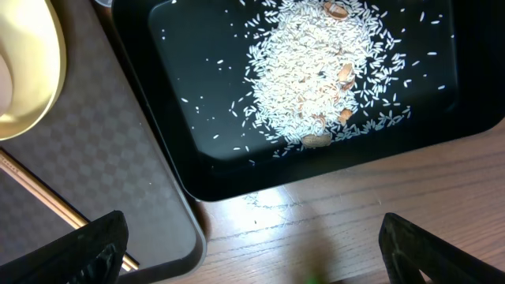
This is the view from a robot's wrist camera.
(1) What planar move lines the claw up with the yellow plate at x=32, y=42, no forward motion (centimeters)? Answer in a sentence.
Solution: Move the gripper 19.9 cm to the left and 5.6 cm up.
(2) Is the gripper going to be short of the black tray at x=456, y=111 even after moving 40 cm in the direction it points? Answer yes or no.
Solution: no
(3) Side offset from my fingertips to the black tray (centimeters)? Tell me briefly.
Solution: Best guess: 19.1 cm to the right.
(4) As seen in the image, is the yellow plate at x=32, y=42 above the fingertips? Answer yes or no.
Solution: Yes.
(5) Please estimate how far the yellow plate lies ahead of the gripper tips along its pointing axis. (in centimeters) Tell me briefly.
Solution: Roughly 17.4 cm ahead of the tips.
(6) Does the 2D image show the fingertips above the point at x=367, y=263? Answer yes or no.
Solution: Yes.
